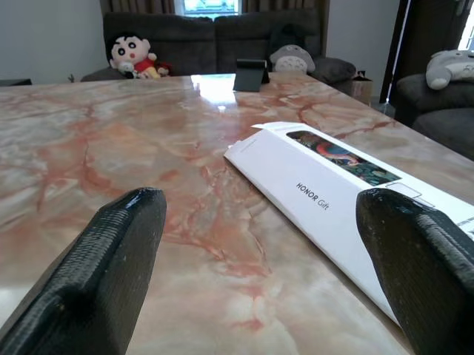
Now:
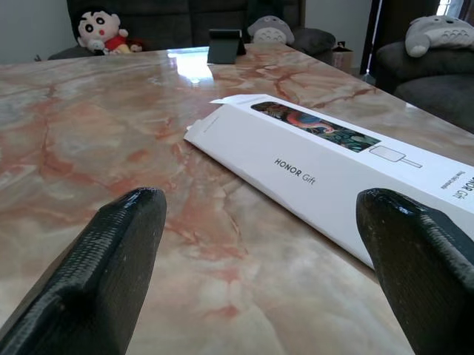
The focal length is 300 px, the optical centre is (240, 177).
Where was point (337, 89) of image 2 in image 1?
[357, 120]
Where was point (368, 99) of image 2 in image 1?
[387, 132]
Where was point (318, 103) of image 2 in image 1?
[339, 133]
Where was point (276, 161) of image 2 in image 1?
[298, 185]
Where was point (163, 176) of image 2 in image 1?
[193, 196]
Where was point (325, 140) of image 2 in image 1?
[345, 171]
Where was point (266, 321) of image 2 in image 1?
[288, 335]
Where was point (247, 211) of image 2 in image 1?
[271, 234]
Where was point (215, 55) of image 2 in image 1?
[240, 83]
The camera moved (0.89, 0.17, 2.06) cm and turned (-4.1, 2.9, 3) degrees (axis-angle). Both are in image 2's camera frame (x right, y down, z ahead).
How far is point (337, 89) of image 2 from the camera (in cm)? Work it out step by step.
Match in image 1: (357, 120)
Lens distortion: small
Without the rotation = (357, 120) rotated by (4.1, -2.9, -3) degrees = (338, 93)
Parallax in y = 93 - 89 = 4 px, too small to triangulate
Estimated depth ~ 46.5 cm
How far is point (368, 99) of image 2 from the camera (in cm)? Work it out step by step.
Match in image 1: (387, 132)
Lens distortion: small
Without the rotation = (387, 132) rotated by (4.1, -2.9, -3) degrees = (367, 104)
Parallax in y = 104 - 99 = 5 px, too small to triangulate
Estimated depth ~ 42.1 cm
